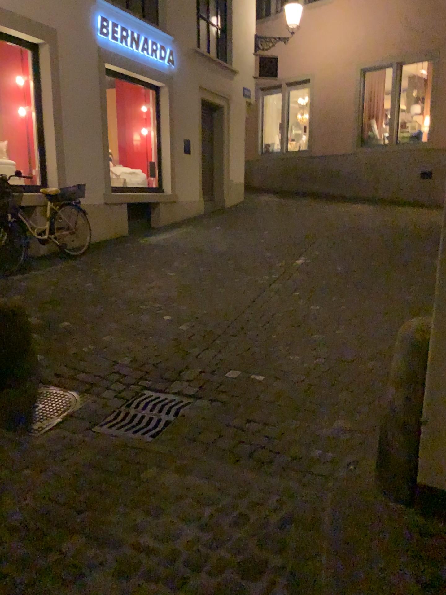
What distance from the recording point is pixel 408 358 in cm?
183

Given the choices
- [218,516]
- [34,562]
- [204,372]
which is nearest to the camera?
[34,562]

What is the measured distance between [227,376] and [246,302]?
152cm

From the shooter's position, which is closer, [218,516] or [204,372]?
[218,516]

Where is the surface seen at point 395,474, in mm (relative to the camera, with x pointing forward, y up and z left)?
(1962, -729, -688)

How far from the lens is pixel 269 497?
6.54 ft

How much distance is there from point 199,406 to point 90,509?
0.97 meters

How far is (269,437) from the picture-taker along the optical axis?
245 cm

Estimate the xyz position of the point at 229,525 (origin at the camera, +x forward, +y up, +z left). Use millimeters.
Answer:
(1850, -879, -30)

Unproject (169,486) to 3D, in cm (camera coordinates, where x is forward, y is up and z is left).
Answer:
(211, -83, 22)

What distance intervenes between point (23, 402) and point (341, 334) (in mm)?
2240

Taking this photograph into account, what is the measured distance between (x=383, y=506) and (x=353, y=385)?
110cm

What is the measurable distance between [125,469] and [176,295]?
8.90ft

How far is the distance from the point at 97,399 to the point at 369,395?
1591 millimetres

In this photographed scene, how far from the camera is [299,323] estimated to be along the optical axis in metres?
4.01

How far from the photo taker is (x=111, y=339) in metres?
3.81

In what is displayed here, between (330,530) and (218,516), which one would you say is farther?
(218,516)

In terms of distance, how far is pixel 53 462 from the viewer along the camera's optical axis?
233 cm

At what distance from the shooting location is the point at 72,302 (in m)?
4.59

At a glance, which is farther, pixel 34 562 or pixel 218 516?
pixel 218 516

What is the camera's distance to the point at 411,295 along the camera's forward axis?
14.5ft

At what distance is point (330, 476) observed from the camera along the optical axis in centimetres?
208

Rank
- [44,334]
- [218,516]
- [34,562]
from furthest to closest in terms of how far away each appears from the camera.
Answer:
[44,334] → [218,516] → [34,562]
